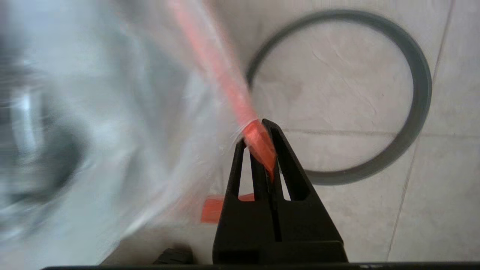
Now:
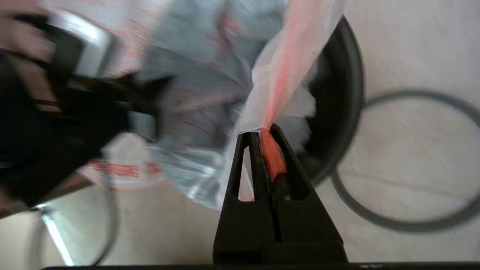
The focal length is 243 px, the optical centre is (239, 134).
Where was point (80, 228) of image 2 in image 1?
out of view
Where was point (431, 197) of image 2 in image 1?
[358, 139]
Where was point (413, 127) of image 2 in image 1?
[331, 60]
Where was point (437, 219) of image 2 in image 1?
[365, 161]
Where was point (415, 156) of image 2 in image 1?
[337, 96]
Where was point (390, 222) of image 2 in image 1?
[321, 175]
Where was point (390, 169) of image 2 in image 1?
[312, 116]
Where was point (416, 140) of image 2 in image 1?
[336, 75]
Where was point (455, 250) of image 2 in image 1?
[384, 189]
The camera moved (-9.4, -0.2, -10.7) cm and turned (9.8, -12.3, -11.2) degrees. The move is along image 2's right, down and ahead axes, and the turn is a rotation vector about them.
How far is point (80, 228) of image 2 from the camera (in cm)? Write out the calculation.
Same point in image 1: out of view, so can't triangulate
Depth ≈ 89.5 cm
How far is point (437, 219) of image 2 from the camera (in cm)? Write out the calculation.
Same point in image 1: (365, 161)
Lens distortion: small
Without the rotation = (365, 161) rotated by (-9.8, 12.3, 11.2) degrees = (435, 247)
Parallax in y = 247 − 219 = 28 px
Pixels from centre = 247 − 134 = 113 px
Depth = (focal length × move down − pixels from centre × move ahead) / parallax = (243 × (-0.2) − 113 × (-10.7)) / 28 = (-48.6 − (-1209.1)) / 28 = 1160.5 / 28 = 41.4 cm
